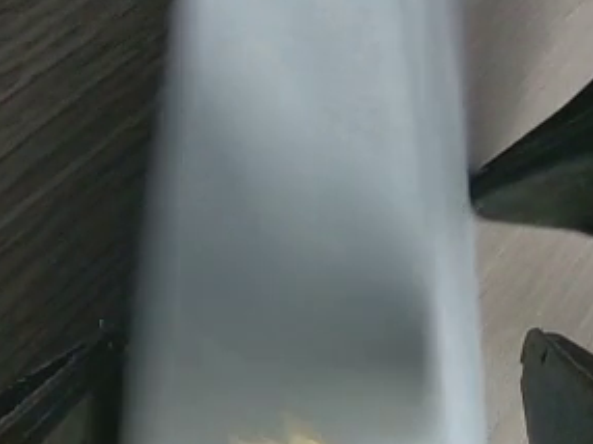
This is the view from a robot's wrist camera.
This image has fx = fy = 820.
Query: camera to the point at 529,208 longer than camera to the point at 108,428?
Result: yes
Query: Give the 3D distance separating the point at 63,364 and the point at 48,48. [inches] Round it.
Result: roughly 2 in
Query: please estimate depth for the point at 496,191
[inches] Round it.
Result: roughly 9 in
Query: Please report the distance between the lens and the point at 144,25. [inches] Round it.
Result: roughly 6 in
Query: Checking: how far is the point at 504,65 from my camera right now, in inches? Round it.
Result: roughly 9 in
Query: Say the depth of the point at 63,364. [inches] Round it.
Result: roughly 5 in
